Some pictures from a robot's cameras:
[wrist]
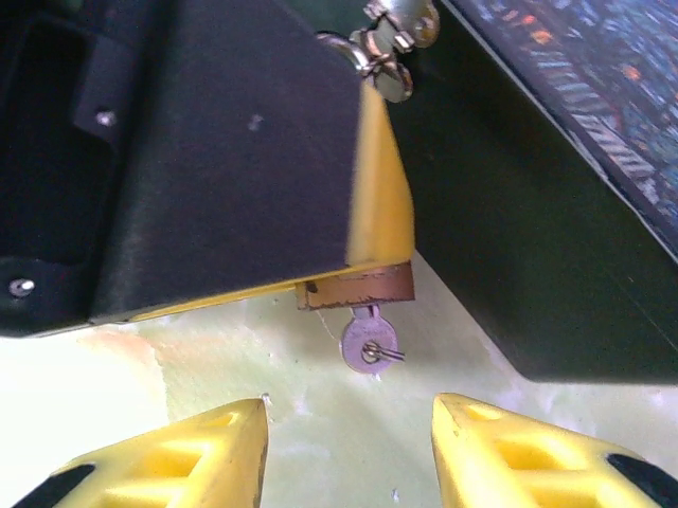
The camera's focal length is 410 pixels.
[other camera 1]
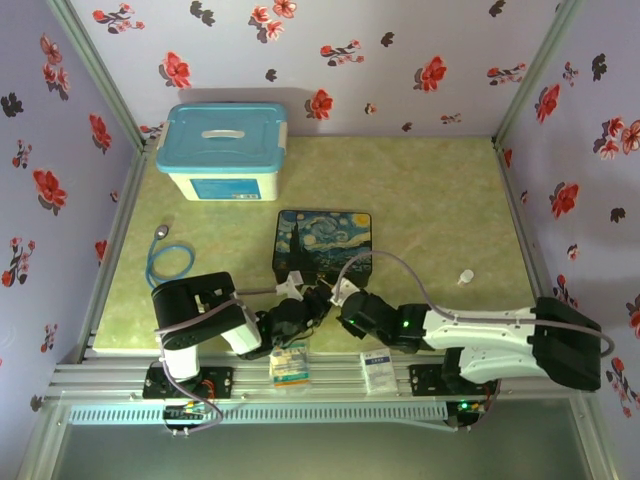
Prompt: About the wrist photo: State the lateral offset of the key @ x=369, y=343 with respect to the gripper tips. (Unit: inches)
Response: right: 0.2 in

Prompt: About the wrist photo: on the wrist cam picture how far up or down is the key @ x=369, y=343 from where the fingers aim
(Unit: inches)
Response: up: 0.3 in

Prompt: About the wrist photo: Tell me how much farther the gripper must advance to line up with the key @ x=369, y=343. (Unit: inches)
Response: ~0.6 in

